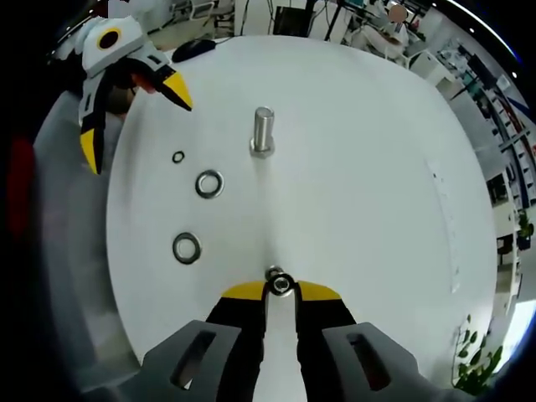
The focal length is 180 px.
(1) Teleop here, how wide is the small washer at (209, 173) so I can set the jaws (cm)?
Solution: roughly 3.5 centimeters
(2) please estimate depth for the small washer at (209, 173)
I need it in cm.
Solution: 20.0 centimeters or so.
